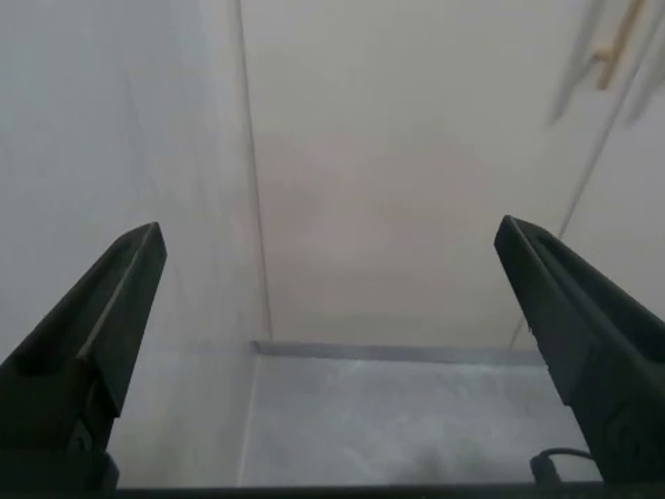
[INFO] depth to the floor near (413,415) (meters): 0.772
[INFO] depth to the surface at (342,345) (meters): 0.769
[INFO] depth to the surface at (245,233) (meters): 0.583
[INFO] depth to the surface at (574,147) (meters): 0.510
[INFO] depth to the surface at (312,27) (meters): 0.417
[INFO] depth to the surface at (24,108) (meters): 0.169
